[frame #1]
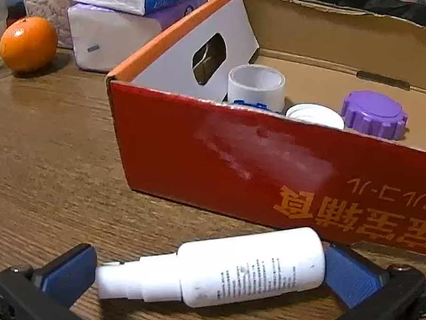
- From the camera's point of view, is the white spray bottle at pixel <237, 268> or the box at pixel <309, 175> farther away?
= box
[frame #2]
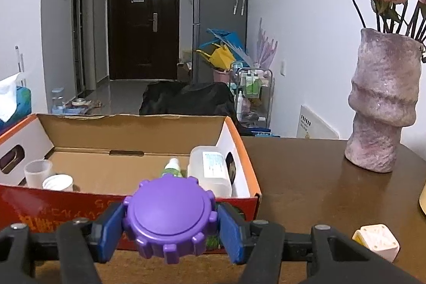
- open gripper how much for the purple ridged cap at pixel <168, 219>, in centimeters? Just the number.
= 4.7
